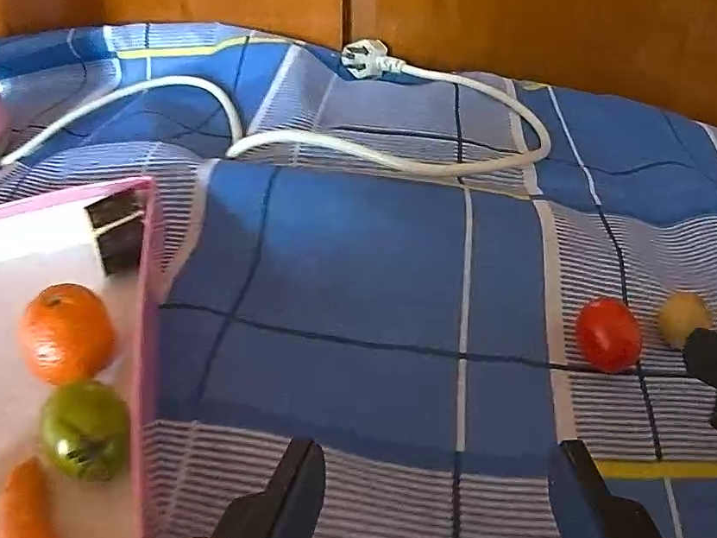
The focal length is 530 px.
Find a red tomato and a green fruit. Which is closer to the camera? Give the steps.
Red tomato: at (609, 333), depth ≈ 20.0 cm
Green fruit: at (86, 427), depth ≈ 13.1 cm
Depths: 13.1 < 20.0
Closer: green fruit
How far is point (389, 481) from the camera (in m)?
0.17
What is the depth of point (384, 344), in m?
0.20
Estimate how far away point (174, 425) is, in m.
0.17
